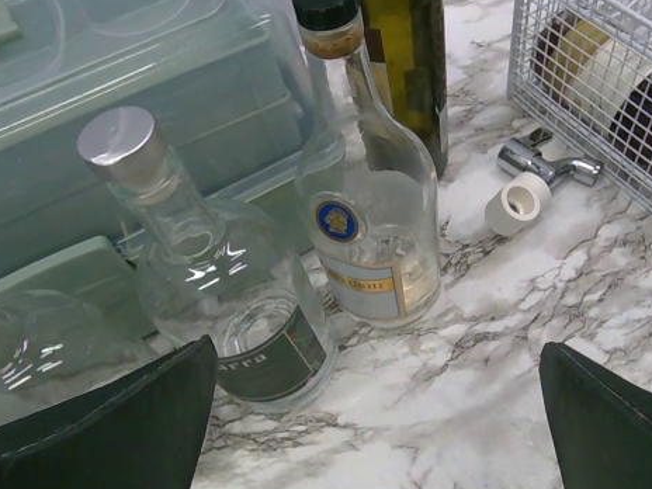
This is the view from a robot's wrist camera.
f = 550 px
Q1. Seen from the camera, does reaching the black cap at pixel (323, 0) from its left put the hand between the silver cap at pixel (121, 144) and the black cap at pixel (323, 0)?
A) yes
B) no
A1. A)

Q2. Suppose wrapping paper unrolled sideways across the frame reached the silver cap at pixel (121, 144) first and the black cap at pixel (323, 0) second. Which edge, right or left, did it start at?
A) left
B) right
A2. A)

